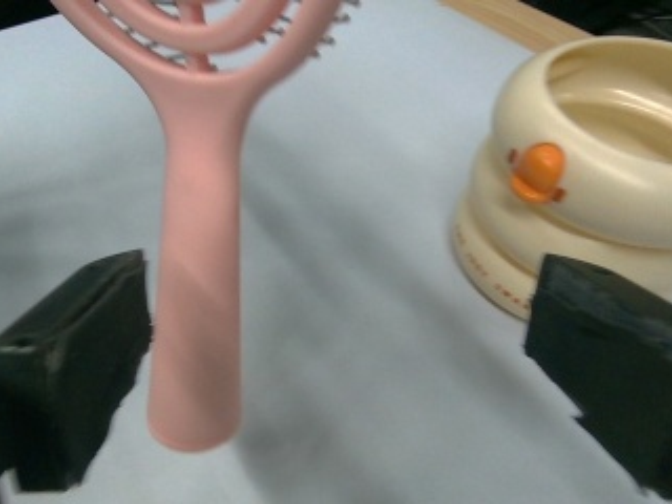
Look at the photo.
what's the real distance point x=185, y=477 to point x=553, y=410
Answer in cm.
About 15.7 cm.
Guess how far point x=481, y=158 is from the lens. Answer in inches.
About 8.4 in.
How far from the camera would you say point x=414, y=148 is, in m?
About 0.302 m.
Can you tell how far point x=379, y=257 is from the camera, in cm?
About 24.9 cm.
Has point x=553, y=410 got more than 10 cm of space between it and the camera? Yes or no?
Yes.
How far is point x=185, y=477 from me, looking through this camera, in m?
About 0.179 m.
